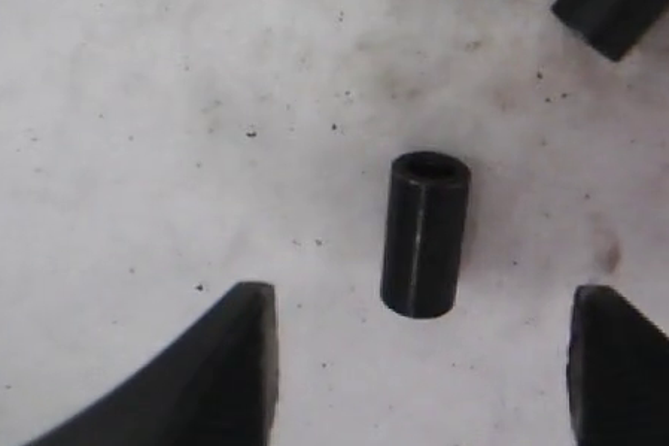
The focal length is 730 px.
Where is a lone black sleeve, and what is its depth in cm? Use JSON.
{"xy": [426, 233], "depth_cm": 15.8}
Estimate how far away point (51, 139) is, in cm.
17.0
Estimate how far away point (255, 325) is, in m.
0.098
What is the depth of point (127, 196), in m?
0.175
